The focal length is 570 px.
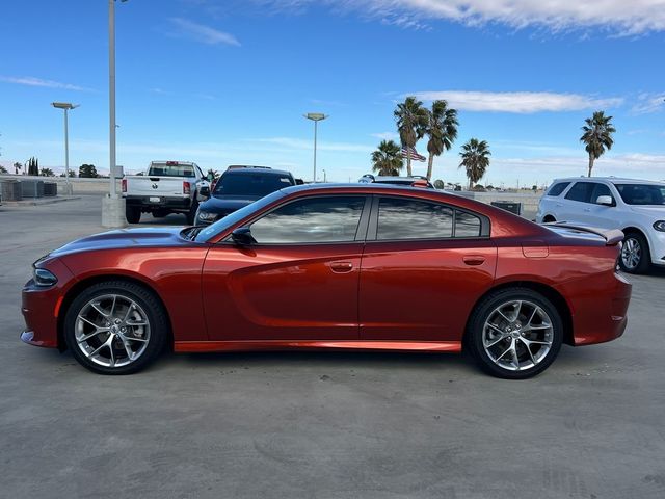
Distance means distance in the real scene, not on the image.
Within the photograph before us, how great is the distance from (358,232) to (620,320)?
90.5 inches

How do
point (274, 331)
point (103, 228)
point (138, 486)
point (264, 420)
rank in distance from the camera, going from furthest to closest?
point (103, 228) > point (274, 331) > point (264, 420) > point (138, 486)

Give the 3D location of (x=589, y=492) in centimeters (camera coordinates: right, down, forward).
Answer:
(136, 128, 300)

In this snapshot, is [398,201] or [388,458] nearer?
[388,458]

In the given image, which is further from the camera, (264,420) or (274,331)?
(274,331)

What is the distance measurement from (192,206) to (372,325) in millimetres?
12725

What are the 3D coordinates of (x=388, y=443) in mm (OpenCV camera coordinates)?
(342, 1192, 3490)

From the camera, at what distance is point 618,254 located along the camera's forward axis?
4.75m

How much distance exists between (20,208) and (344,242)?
888 inches

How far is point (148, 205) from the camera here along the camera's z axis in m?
15.9

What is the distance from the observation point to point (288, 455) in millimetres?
3307

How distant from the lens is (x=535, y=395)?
171 inches

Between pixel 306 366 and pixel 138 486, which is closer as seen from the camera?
pixel 138 486

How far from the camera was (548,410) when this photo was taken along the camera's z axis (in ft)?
13.3

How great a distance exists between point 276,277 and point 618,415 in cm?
266

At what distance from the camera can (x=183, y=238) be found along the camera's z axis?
477 centimetres

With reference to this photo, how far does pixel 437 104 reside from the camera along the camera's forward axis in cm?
4981

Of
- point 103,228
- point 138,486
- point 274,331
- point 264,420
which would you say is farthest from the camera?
point 103,228

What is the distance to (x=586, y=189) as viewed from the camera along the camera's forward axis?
11500mm

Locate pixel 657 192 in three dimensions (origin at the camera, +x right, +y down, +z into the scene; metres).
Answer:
(6.04, -1.05, 10.55)

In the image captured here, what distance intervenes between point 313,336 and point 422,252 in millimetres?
1092

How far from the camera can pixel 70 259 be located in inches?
173

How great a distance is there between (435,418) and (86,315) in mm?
2769
